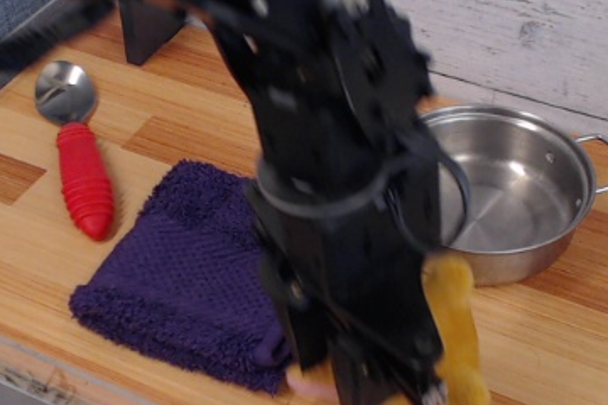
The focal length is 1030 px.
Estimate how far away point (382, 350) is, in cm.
33.2
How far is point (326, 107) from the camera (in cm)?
26.9
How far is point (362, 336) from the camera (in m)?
0.333
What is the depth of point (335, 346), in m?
0.336
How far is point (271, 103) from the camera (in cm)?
27.7
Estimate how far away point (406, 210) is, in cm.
31.9
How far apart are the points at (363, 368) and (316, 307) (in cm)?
4.8
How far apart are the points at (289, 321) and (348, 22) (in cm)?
15.2
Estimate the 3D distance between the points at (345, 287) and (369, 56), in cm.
9.1
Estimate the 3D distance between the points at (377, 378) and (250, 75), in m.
0.116
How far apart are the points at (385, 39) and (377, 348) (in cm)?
10.9
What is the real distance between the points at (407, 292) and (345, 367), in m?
0.033
